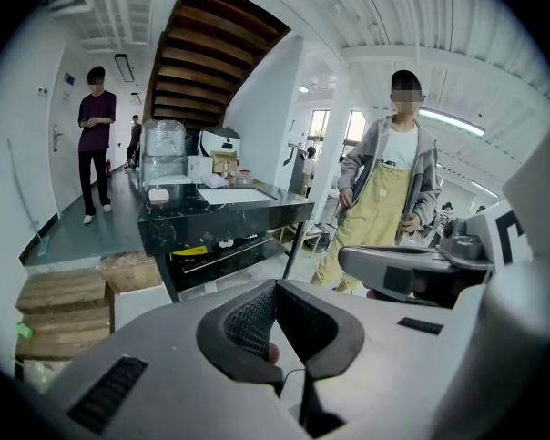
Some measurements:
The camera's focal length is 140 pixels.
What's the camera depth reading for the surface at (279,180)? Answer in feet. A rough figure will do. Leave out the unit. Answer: 5
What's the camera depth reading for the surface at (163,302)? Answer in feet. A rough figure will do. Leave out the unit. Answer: 3
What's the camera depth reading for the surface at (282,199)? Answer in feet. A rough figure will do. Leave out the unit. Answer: 3
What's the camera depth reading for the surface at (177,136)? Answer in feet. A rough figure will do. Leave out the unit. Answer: 4
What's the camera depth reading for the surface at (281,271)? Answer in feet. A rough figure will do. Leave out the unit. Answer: 5
